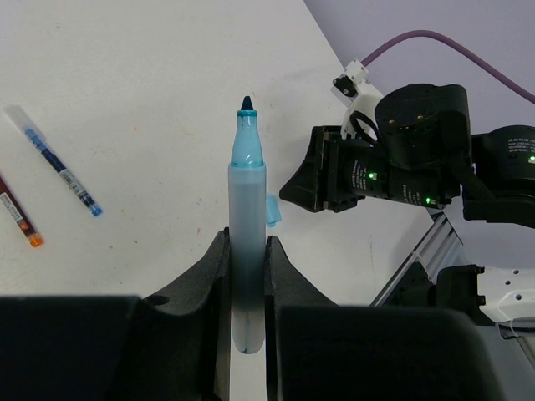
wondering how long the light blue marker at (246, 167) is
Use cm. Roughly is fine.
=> Based on the photo, the length of the light blue marker at (246, 167) is estimated at 10 cm.
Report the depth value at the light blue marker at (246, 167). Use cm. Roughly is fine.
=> Seen from the camera, the light blue marker at (246, 167) lies at a depth of 12 cm.
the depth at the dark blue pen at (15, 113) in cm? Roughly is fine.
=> Seen from the camera, the dark blue pen at (15, 113) lies at a depth of 34 cm.
